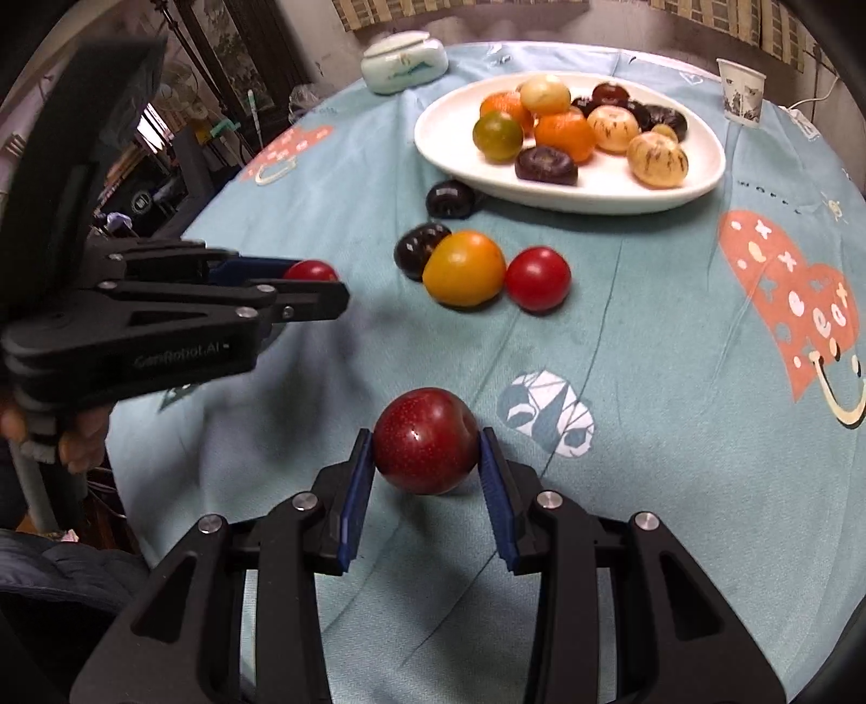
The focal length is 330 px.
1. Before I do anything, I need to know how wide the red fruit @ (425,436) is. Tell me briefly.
It's about 3.6 cm across.
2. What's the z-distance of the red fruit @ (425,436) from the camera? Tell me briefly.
Roughly 10.3 cm.
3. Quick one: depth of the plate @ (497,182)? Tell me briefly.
The depth is 16.3 cm.
